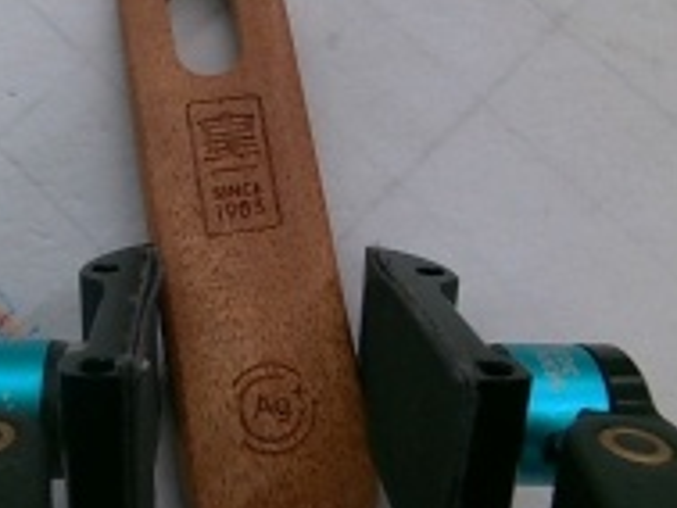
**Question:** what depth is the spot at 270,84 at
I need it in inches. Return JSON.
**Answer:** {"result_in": 4.4}

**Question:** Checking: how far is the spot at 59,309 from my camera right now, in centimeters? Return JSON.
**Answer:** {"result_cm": 10.6}

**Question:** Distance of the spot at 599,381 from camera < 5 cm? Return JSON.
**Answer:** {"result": false}

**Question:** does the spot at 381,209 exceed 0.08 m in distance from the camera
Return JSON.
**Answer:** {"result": true}

